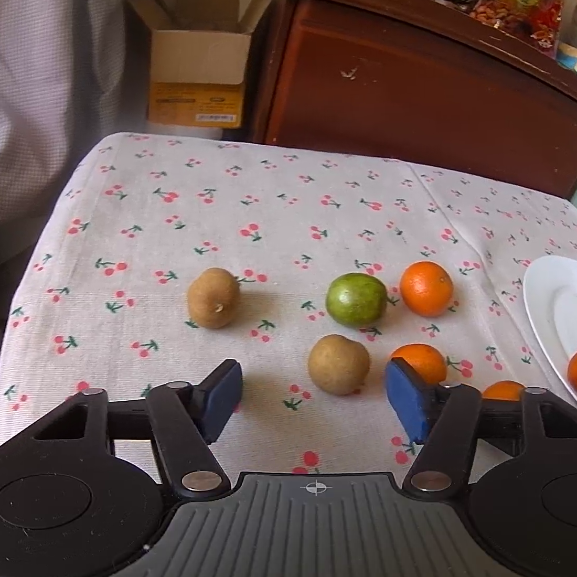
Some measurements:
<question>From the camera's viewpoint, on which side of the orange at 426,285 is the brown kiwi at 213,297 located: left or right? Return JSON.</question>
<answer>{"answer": "left"}</answer>
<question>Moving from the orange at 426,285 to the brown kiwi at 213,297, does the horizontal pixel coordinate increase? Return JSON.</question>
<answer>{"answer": "no"}</answer>
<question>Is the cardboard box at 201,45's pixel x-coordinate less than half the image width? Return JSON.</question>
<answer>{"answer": "yes"}</answer>
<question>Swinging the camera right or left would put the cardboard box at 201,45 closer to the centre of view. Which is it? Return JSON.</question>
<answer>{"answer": "left"}</answer>
